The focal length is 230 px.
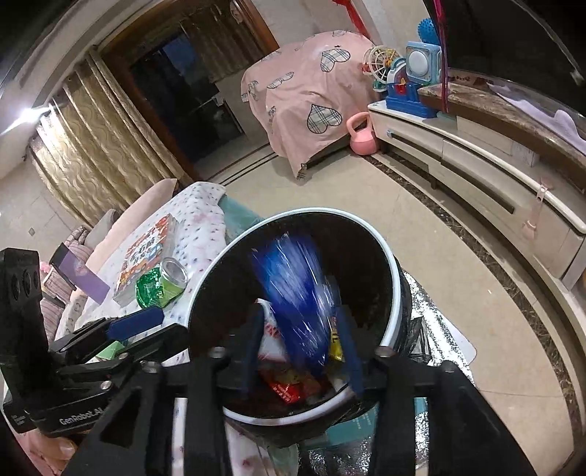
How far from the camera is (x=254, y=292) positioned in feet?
0.890

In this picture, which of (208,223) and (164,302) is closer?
(164,302)

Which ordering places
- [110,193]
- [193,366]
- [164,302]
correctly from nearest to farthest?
1. [193,366]
2. [164,302]
3. [110,193]

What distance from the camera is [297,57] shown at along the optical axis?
3.744 feet

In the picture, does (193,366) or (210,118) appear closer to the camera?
(193,366)

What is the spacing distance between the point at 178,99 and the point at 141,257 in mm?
3413

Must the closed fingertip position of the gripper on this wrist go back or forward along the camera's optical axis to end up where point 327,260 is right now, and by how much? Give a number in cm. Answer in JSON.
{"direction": "forward", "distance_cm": 12.1}

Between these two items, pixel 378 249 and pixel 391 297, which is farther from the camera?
pixel 378 249

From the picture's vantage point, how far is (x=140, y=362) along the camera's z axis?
0.092 meters

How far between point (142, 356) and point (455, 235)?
87.1 centimetres

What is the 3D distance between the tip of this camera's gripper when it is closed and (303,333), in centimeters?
2.4

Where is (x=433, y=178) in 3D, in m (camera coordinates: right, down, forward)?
(0.592, -0.316, 0.812)

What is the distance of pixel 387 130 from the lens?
3.137 ft

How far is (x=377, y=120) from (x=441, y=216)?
0.626m

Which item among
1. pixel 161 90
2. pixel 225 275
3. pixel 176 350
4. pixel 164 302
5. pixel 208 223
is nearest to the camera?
pixel 176 350

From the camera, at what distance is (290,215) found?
0.774 feet

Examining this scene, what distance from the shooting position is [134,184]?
6.144ft

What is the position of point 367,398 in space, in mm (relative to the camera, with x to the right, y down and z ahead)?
(25, 52, 65)

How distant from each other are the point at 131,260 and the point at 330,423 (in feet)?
1.580

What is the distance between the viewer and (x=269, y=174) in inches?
63.18

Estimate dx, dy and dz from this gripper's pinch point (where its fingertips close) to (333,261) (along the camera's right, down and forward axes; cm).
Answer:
(3.9, -2.4, 11.7)

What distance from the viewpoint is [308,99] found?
1047 mm

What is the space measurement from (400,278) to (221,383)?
124 mm

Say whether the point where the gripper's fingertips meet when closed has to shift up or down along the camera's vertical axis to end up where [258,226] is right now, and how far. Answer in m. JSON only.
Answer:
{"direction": "up", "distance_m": 0.064}

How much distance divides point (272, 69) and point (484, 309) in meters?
1.903

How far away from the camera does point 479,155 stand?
0.461 meters

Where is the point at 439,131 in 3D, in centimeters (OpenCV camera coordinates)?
(49.9, -41.8, 59.4)
